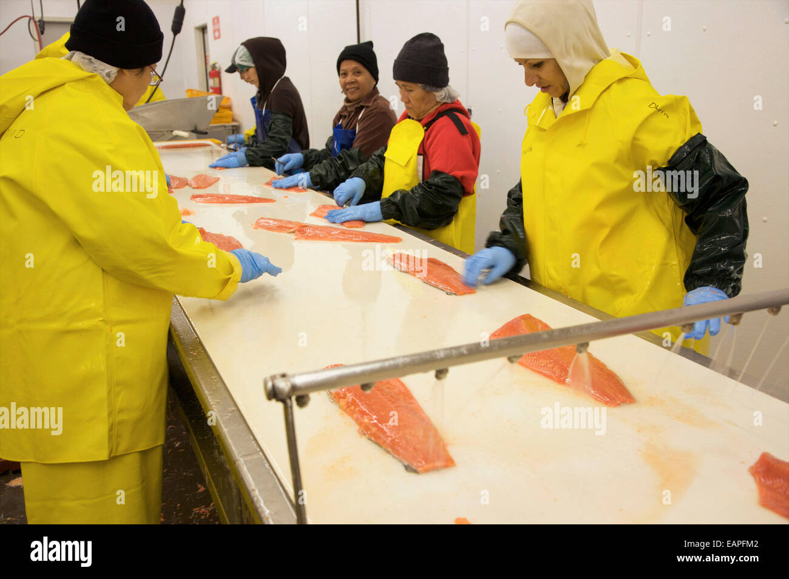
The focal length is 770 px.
The actual distance between the spot at (88, 235) and the metal pipe rail seen at (492, 351) is close to 0.95 m.
Given the salmon fillet seen at (562, 361) and the metal pipe rail seen at (492, 351), the farther one from the lens is the salmon fillet.
From where the picture was taken, the blue rubber glove seen at (357, 213) is about 2.96 m away.
Ranking the spot at (95, 136) and the spot at (677, 106) by depth, the farther comes out as the spot at (677, 106).
By my estimate, the spot at (443, 476) is 1.42 m from the camera.
The scene depth at the spot at (88, 235) is 1.65 m.
